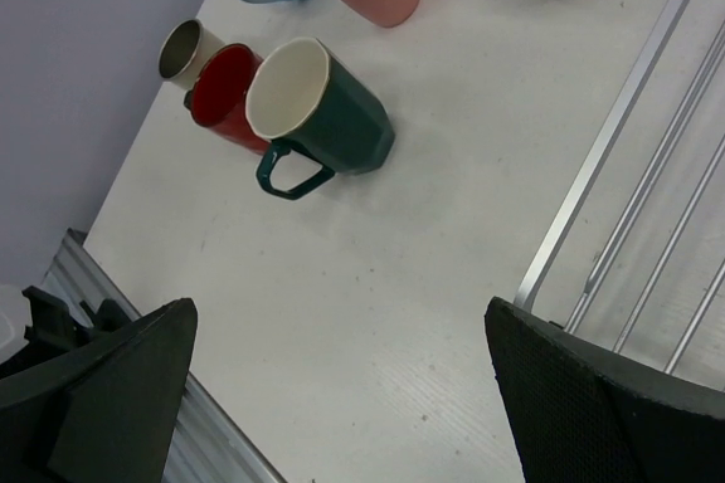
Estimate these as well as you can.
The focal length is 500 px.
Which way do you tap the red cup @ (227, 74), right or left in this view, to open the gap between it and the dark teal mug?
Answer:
left
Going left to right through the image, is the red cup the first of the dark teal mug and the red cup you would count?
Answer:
yes
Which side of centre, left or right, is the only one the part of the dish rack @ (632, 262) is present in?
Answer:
right
